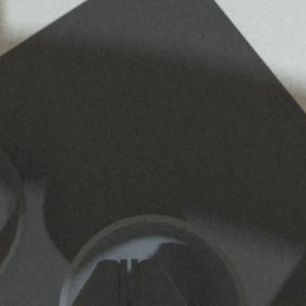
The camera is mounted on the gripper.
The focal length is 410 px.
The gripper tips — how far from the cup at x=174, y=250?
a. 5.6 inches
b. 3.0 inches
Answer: a
